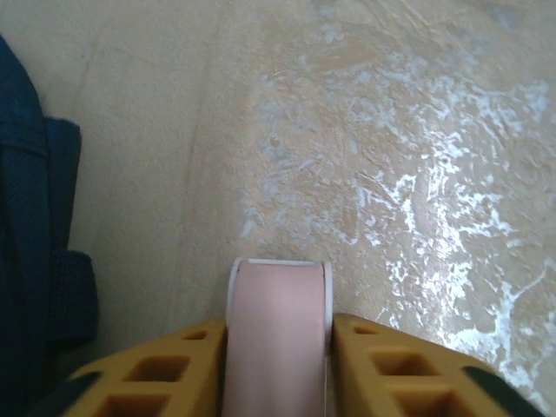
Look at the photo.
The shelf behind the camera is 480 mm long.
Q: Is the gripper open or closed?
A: Closed around an object
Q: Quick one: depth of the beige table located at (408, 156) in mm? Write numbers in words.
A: one hundred eleven millimetres
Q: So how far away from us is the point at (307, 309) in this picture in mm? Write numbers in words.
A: eighty-one millimetres
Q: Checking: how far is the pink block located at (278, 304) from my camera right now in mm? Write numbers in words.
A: eighty-one millimetres
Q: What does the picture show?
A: A gripper with yellow-orange fingers holds a pink and white object over a shiny beige surface, with dark blue fabric at the left.
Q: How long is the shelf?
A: The shelf is 480 mm long.
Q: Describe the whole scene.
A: Yellow-orange gripper fingers with cut-out slots reach in from the bottom edge, on either side of a pale pink object with white edges. Behind them is a beige surface with shiny, patchy glare on the right. Dark blue fabric runs along the left edge.
